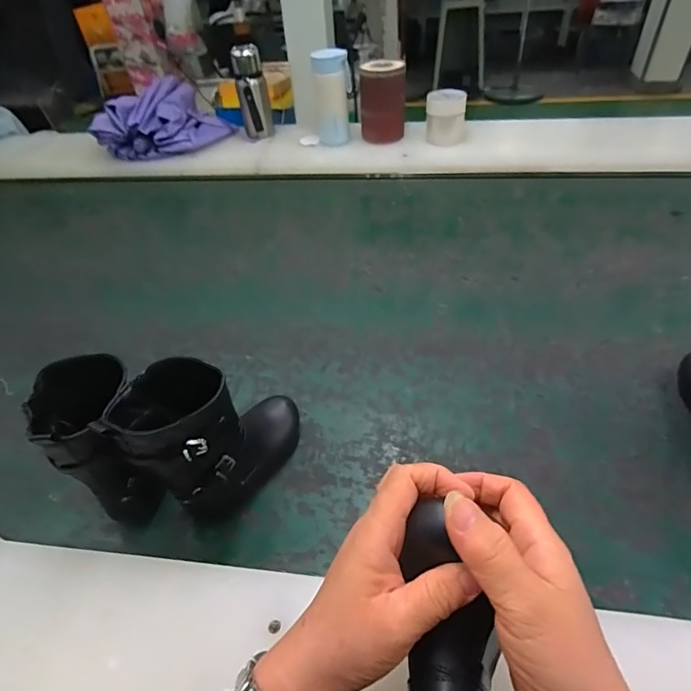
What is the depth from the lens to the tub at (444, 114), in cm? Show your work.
Edges: (446, 88), (446, 146)
Physical span across the line of sight ≈ 13.2 cm
Span in the image = 146 − 88 = 58 px
Focal length ≈ 450 px
Distance from the camera = focal length × physical span / span in the image = 450 × 13.2 / 58 = 102.4 cm
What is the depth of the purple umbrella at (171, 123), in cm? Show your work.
Edges: (89, 127), (236, 131)
Physical span across the line of sight ≈ 35.8 cm
Span in the image = √((236 − 89)² + (131 − 127)²) = 147 px
Distance from the camera = focal length × physical span / span in the image = 450 × 35.8 / 147 = 109.6 cm
